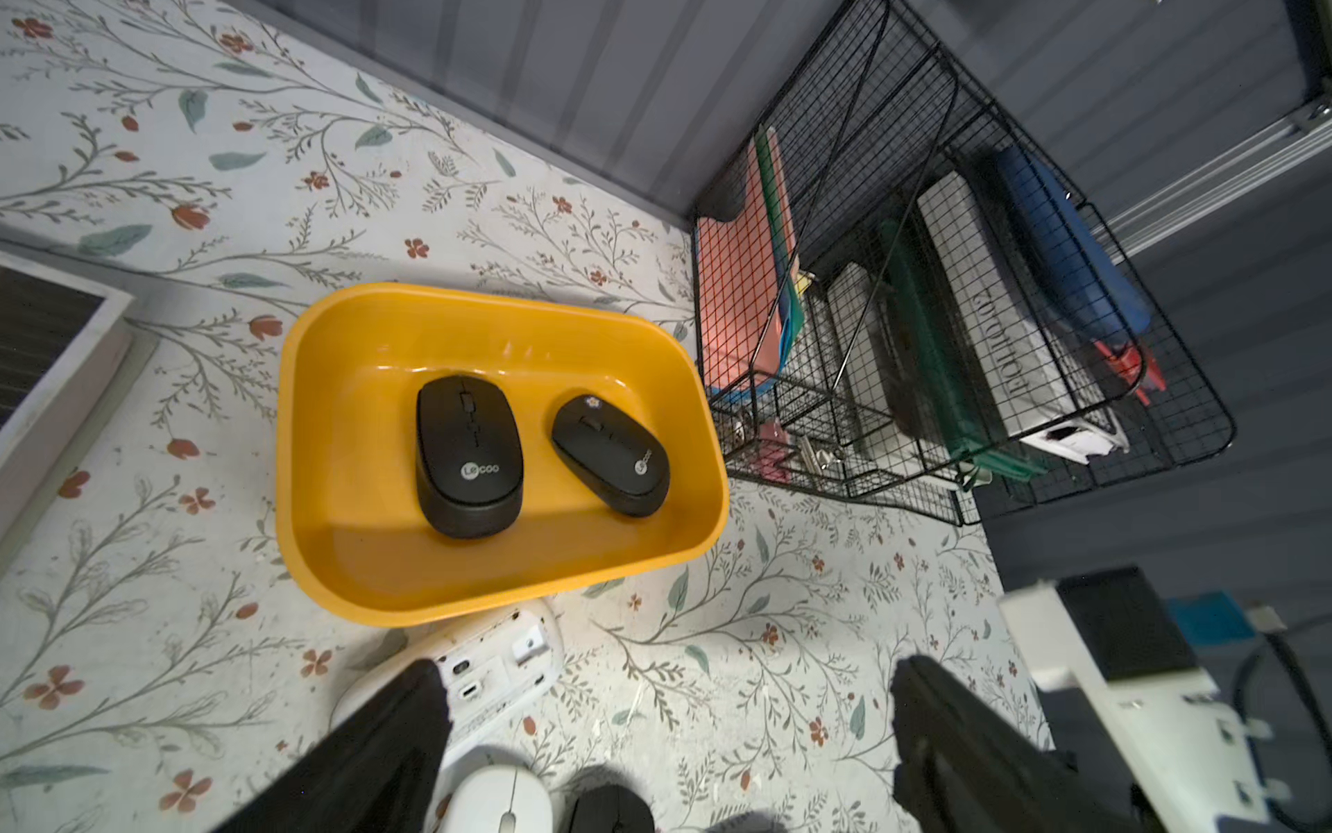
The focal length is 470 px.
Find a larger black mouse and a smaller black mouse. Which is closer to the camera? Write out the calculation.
Larger black mouse: pixel (467, 455), depth: about 26.9 cm
Smaller black mouse: pixel (611, 455), depth: about 32.4 cm
Compare the depths: 26.9 < 32.4
Closer: larger black mouse
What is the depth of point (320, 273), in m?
0.296
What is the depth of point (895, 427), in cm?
47.6
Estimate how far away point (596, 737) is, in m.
0.278
